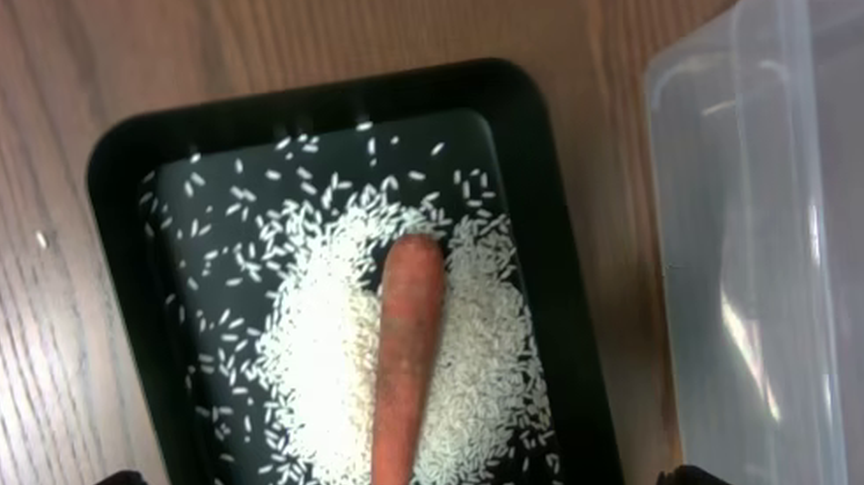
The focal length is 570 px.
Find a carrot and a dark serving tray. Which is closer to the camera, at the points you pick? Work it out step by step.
Carrot: pixel (416, 260), depth ≈ 24.8 cm
Dark serving tray: pixel (470, 104), depth ≈ 27.4 cm
Compare the depths: 24.8 < 27.4
Answer: carrot
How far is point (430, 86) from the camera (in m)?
0.255
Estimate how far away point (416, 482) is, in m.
0.278
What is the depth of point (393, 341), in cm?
25.0
